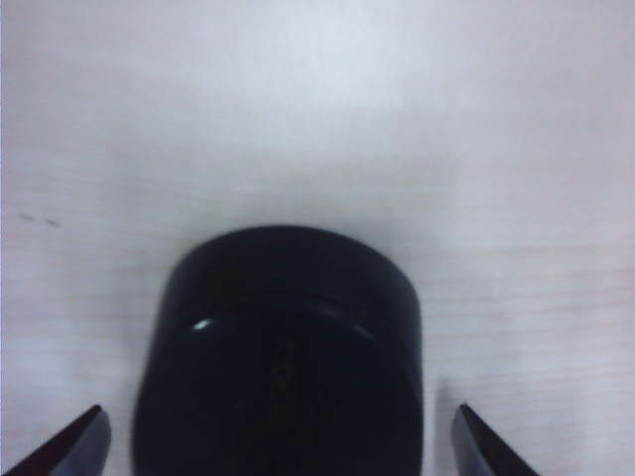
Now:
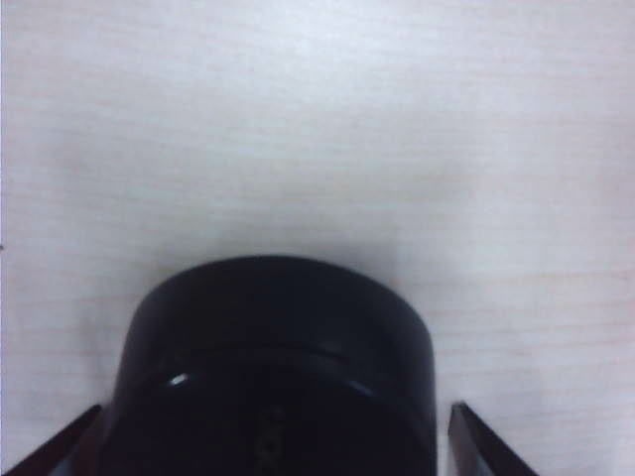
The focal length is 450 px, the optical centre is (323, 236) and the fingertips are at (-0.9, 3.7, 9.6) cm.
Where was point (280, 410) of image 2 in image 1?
[291, 345]
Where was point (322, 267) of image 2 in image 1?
[327, 235]
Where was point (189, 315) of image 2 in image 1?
[217, 271]
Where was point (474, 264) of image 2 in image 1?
[458, 239]
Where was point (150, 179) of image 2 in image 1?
[182, 167]
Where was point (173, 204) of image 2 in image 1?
[201, 188]
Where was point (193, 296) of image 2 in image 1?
[221, 256]
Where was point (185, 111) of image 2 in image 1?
[212, 110]
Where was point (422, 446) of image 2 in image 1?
[409, 385]
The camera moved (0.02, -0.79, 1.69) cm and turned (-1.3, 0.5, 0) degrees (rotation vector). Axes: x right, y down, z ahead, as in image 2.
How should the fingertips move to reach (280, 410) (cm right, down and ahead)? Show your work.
In image 1: (291, 345)
Lens distortion: small
Without the rotation = (291, 345) rotated by (1.3, -0.5, 0) degrees = (287, 334)
Shift in y = 334 - 410 = -76 px
Pixels from centre = 334 - 236 = 98 px
Depth = (focal length × move down - pixels from centre × move ahead) / shift = (450 × (-0.79) - 98 × 1.69) / (-76) = (-355.5 - 165.62) / (-76) = -521.12 / (-76) = 6.9 cm
Right of the camera = (x - centre x) × depth / focal length = (280 - 323) × 6.9 / 450 = -0.7 cm
Down from the camera = (y - centre y) × depth / focal length = (410 - 236) × 6.9 / 450 = 2.7 cm
From the fingertips = (right, down, depth) - fingertips = (-0.7, 2.7, 6.9) - (-0.9, 3.7, 9.6) = (0.2, -1.0, -2.7) cm
Between the fingers? no
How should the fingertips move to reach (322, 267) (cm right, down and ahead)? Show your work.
In image 1: (327, 235)
Lens distortion: small
Without the rotation = (327, 235) rotated by (1.3, -0.5, 0) degrees = (323, 225)
Shift in y = 225 - 267 = -42 px
Pixels from centre = 225 - 236 = -11 px
Depth = (focal length × move down - pixels from centre × move ahead) / shift = (450 × (-0.79) - (-11) × 1.69) / (-42) = (-355.5 - (-18.59)) / (-42) = -336.91 / (-42) = 8.0 cm
Right of the camera = (x - centre x) × depth / focal length = (322 - 323) × 8.0 / 450 = 0.0 cm
Down from the camera = (y - centre y) × depth / focal length = (267 - 236) × 8.0 / 450 = 0.6 cm
From the fingertips = (right, down, depth) - fingertips = (0.0, 0.6, 8.0) - (-0.9, 3.7, 9.6) = (0.9, -3.1, -1.6) cm
Between the fingers? no
